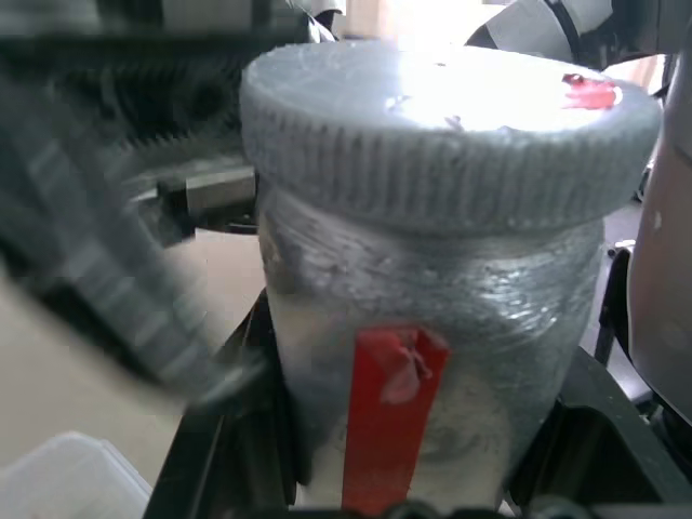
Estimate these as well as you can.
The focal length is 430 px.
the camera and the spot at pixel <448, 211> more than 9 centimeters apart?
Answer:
Nope
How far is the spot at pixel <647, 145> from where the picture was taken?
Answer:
Close to 5.4 centimeters.
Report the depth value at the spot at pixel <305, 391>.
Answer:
Around 6.4 centimeters.
